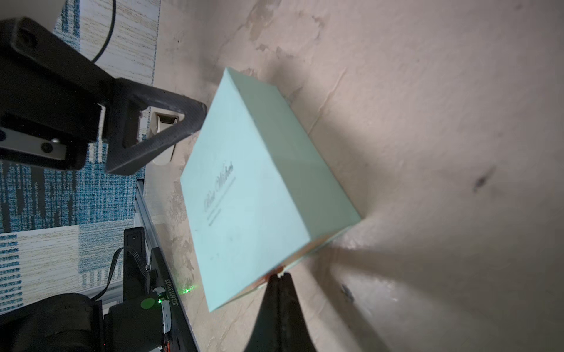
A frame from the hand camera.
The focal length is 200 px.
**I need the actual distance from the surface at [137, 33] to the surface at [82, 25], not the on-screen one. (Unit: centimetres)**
Straight line: 8.0 centimetres.

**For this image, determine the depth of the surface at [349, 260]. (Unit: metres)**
Roughly 0.091 metres from the viewpoint.

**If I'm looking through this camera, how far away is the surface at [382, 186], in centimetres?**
Maybe 8.1 centimetres.

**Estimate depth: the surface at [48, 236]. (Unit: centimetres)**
Close to 41.4 centimetres.

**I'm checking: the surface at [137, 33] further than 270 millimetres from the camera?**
yes

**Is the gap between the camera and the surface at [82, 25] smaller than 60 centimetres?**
yes

